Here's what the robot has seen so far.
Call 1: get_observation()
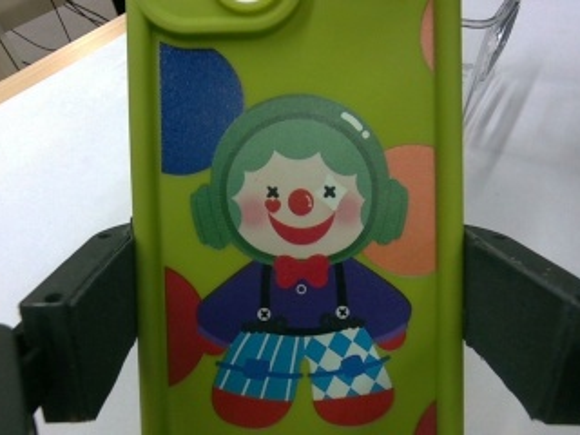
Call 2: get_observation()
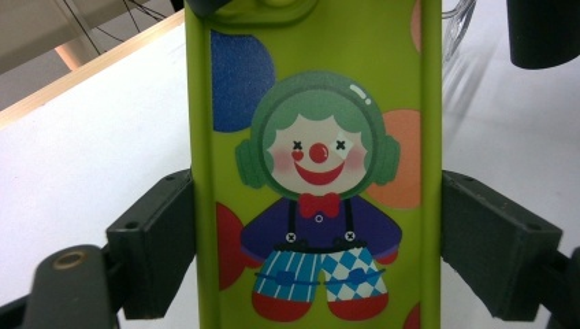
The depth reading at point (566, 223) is 16.7 centimetres.
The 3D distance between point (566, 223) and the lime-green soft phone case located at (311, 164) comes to 17.6 centimetres.
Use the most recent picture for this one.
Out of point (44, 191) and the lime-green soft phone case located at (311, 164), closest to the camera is the lime-green soft phone case located at (311, 164).
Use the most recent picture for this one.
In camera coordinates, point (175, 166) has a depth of 23.8 centimetres.
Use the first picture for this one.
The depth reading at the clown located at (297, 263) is 8.4 centimetres.
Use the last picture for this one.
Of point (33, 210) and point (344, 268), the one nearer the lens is point (344, 268).
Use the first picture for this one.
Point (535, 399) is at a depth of 6.7 centimetres.
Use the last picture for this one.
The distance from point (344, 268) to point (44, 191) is 26.5 centimetres.
